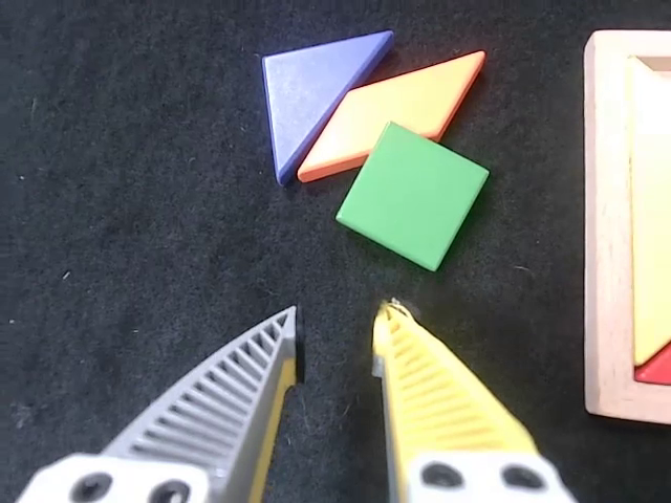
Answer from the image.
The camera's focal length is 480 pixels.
To pick up the green square, how wide is it across?
A. 7 mm
B. 16 mm
C. 35 mm
D. 75 mm
C
distance camera the green square
A. 102 mm
B. 145 mm
B
